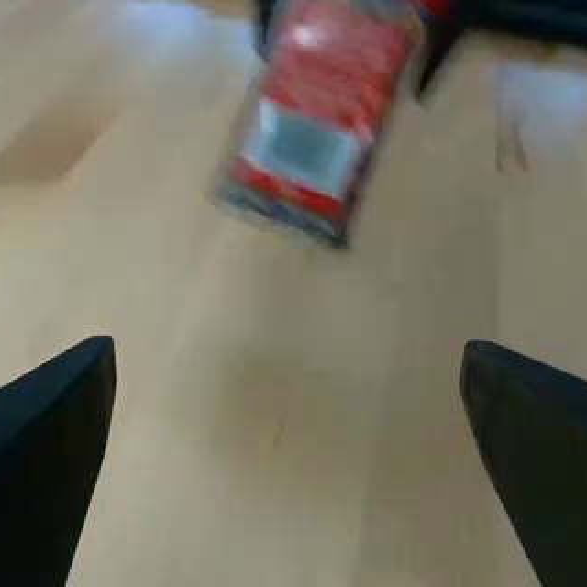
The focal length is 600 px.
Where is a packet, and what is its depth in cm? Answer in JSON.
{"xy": [334, 88], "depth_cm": 16.8}
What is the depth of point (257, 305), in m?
0.28
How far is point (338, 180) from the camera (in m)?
0.17
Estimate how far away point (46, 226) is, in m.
0.31
